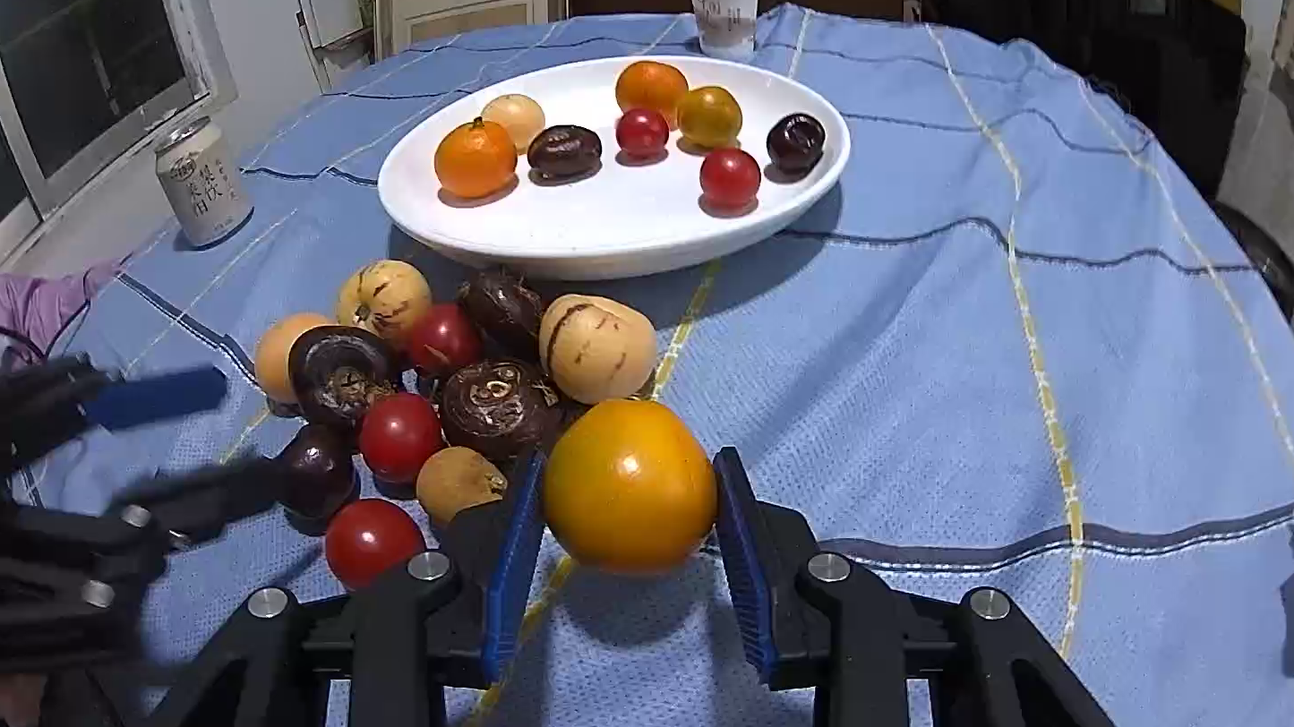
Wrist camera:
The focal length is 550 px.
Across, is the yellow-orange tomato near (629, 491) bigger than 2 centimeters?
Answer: yes
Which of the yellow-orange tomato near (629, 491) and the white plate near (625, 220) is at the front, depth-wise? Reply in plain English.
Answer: The yellow-orange tomato near (629, 491) and the white plate near (625, 220) differ in depth, and the closer of them is the yellow-orange tomato.
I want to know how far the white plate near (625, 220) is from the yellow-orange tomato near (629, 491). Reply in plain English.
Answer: The segment joining the white plate near (625, 220) and the yellow-orange tomato near (629, 491) has a length of 7.1 inches.
